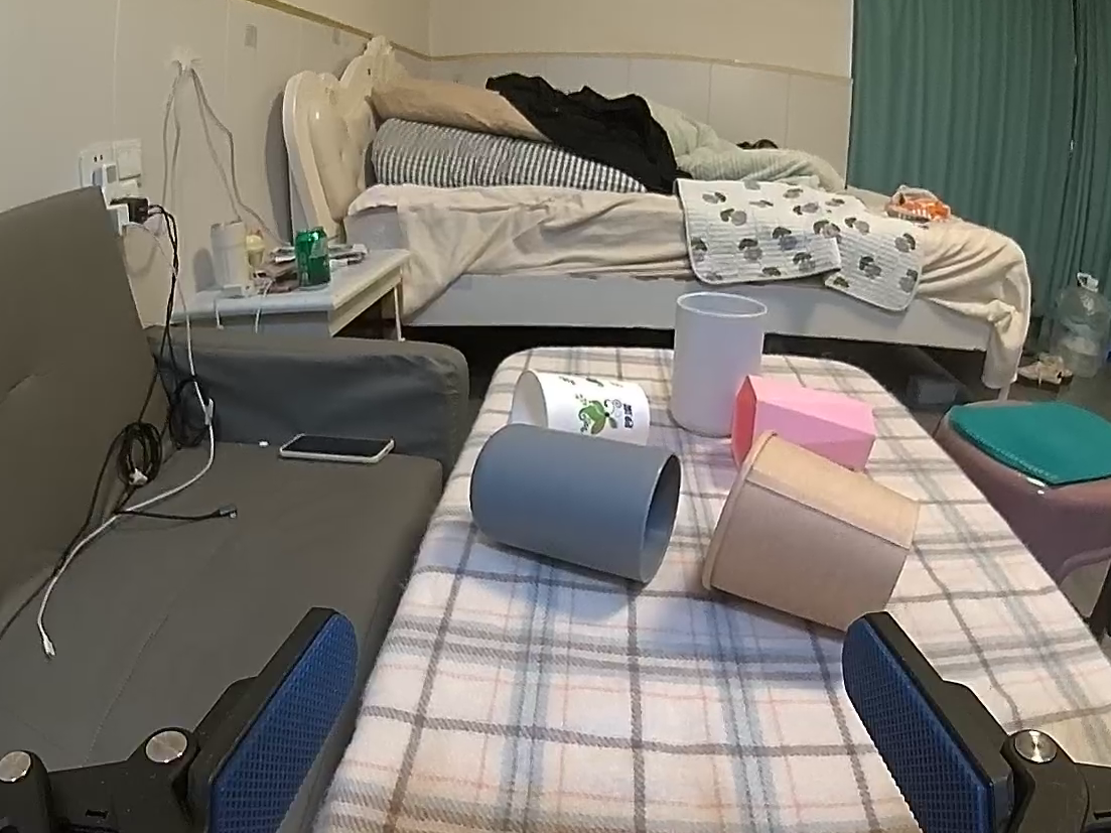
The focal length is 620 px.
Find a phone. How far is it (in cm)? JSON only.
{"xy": [309, 446], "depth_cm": 84.3}
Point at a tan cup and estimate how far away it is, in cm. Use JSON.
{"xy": [813, 542], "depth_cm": 26.4}
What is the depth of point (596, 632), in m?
0.295
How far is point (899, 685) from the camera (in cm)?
8.4
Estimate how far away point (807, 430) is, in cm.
41.3
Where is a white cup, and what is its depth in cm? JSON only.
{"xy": [718, 332], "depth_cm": 44.6}
